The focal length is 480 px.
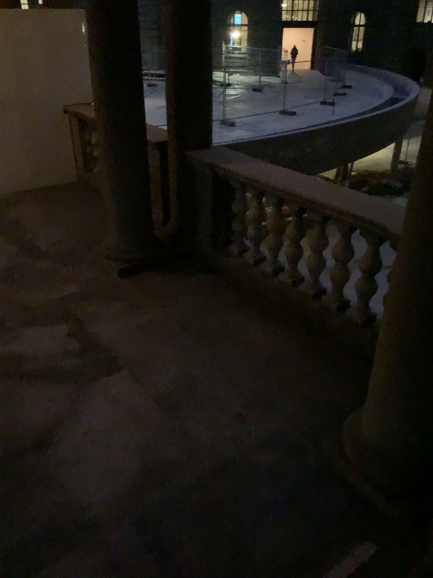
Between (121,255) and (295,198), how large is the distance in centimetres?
177

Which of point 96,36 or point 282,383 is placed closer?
point 282,383

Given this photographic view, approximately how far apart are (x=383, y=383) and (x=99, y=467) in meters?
1.47

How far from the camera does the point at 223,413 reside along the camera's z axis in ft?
9.18

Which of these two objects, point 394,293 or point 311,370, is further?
point 311,370

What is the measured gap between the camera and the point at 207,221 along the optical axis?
171 inches

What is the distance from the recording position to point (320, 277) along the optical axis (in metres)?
3.50

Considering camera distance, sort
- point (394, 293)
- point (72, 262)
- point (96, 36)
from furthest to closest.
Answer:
point (72, 262) > point (96, 36) > point (394, 293)

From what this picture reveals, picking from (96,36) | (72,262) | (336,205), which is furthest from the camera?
(72,262)

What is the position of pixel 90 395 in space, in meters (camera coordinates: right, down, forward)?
(-0.77, 0.69, 2.92)

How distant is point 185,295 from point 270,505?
6.65ft

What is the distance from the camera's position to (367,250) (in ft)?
10.4

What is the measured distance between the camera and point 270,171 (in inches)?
143

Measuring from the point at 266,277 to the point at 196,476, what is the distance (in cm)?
188

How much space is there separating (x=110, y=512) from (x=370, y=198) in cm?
231

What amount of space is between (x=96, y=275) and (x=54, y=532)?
247 cm

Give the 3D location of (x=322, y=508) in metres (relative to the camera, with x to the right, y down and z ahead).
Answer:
(0.50, 1.05, 2.24)

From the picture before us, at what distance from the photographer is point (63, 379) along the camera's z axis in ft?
9.98

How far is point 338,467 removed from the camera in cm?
241

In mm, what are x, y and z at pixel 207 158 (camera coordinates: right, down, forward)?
(-68, -1044, 4008)

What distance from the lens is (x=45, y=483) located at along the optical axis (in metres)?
2.36

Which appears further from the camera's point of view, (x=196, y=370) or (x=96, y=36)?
(x=96, y=36)

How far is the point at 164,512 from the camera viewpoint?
221 centimetres
